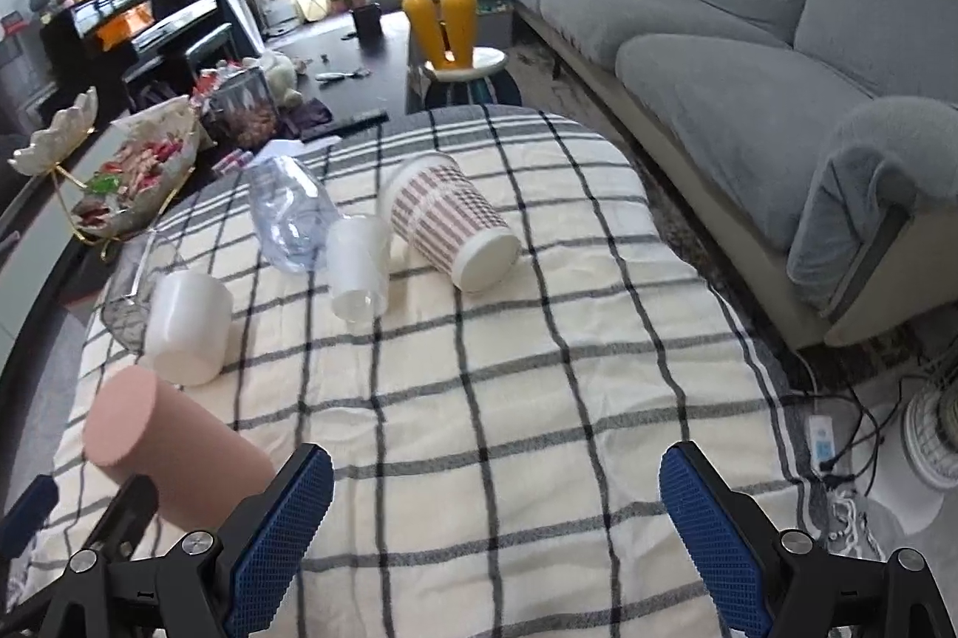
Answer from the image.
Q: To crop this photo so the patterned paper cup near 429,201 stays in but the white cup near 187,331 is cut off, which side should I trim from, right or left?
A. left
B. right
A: A.
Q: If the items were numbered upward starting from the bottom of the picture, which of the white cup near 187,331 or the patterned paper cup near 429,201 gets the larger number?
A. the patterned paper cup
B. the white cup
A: A.
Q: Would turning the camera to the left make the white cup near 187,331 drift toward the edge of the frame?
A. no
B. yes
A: A.
